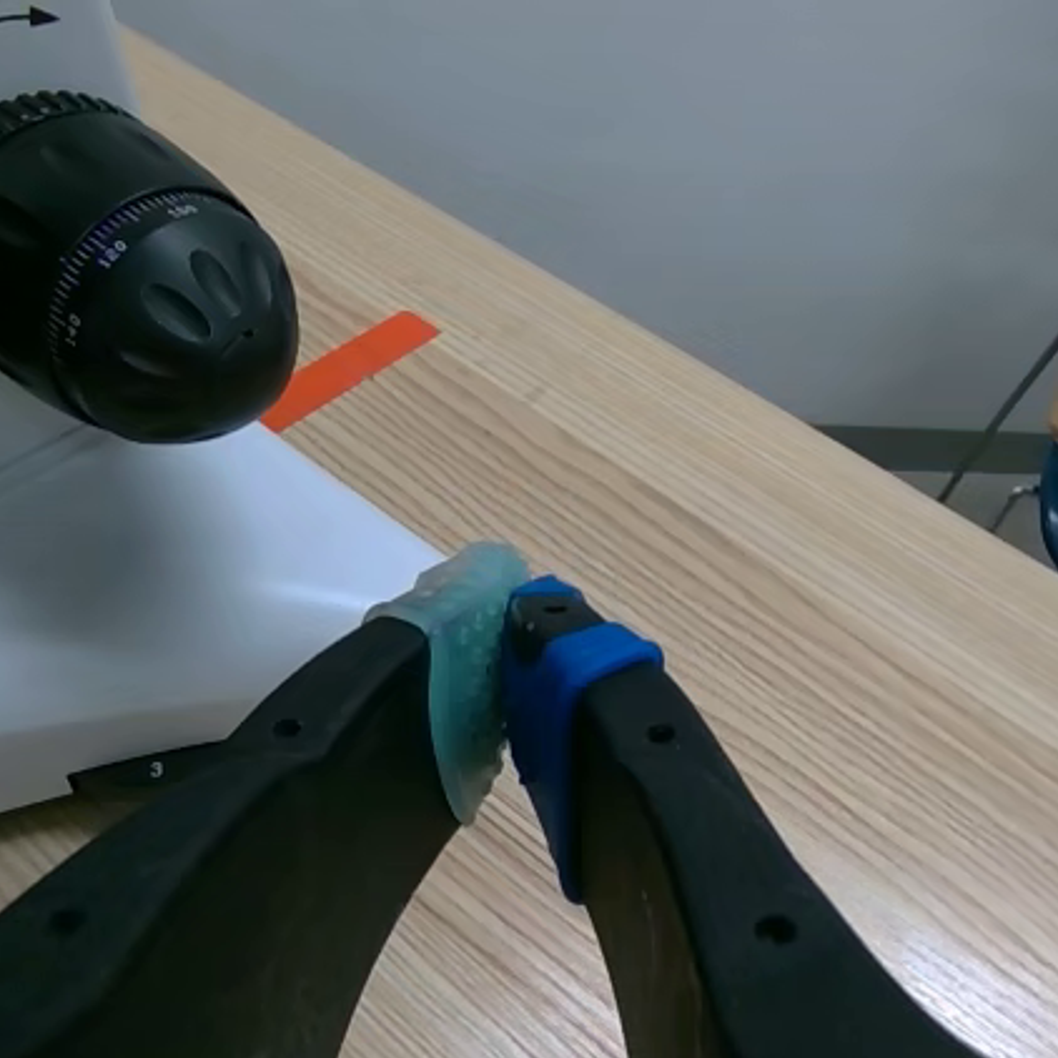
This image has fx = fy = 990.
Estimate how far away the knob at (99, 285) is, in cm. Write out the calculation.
True size ≈ 5.1 cm
Opposite edges: (24, 386), (193, 162)
Size in the image = √((193 − 24)² + (386 − 162)²) = 281 px
Depth = focal length × true size ÷ size in the image = 990 × 5.1 ÷ 281 = 18.0 cm
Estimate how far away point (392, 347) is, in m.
0.38
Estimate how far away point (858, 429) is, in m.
1.36
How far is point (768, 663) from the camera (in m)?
0.31
